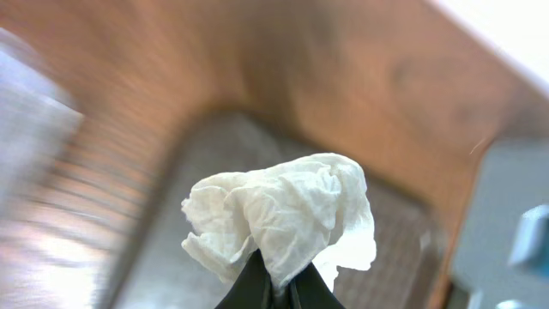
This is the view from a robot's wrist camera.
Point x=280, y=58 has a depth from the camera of twenty-four centimetres.
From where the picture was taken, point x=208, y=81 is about twenty-two centimetres away.
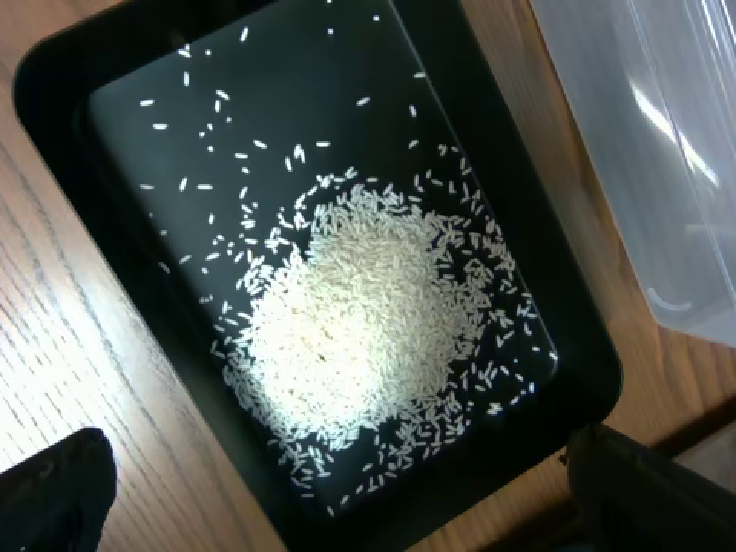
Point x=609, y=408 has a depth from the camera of twenty-six centimetres.
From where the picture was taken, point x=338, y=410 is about twenty-six centimetres away.
